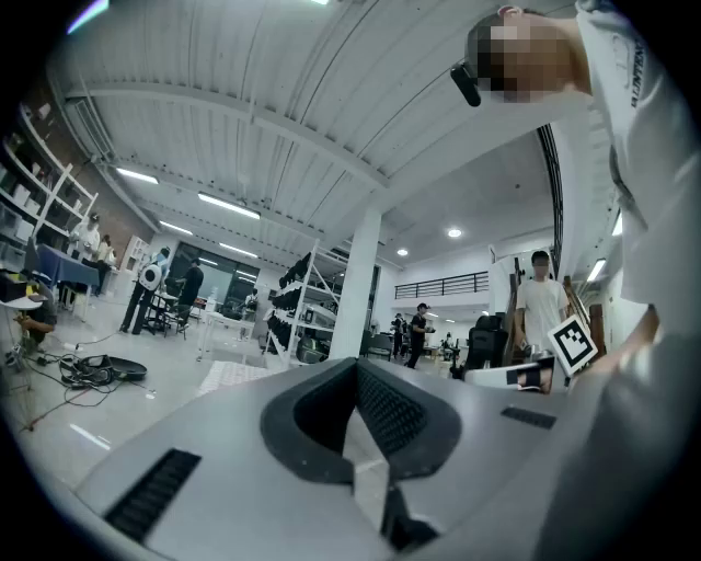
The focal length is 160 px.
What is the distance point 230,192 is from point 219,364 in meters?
3.489

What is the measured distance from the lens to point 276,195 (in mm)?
2856

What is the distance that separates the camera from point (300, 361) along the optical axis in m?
1.833

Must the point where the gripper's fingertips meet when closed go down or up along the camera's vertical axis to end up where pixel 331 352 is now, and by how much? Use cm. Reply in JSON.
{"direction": "down", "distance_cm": 85.4}

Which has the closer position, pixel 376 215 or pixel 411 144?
pixel 411 144

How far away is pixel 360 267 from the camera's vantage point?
2175 mm

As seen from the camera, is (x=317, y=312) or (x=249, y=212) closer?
(x=317, y=312)

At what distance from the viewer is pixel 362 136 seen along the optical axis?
162.4cm

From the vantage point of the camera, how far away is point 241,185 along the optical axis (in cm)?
261.3

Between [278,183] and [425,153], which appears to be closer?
[425,153]

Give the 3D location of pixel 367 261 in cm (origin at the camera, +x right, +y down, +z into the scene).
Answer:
(19.2, -22.5, 222.8)

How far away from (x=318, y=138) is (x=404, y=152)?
3.545ft

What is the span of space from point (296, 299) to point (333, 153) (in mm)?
1860

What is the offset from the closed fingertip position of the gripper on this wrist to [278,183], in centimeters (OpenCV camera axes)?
(-133.3, -173.2, 244.2)

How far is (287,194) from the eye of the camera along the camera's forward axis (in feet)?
9.207

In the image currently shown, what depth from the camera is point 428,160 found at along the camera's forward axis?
65.25 inches

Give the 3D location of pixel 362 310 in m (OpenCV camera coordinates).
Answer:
(0.109, 0.414, 2.044)

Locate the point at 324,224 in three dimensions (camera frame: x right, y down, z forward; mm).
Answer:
(-650, -1224, 3615)

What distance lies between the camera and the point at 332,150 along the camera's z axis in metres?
1.705

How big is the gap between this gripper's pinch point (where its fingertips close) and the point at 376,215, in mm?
2573

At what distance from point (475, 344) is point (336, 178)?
10.076 ft

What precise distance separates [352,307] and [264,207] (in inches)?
119.09

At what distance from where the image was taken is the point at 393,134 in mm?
1529

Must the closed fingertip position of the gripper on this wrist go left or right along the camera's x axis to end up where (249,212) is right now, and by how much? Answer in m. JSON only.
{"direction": "left", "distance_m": 2.055}

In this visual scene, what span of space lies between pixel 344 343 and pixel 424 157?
8.253 ft
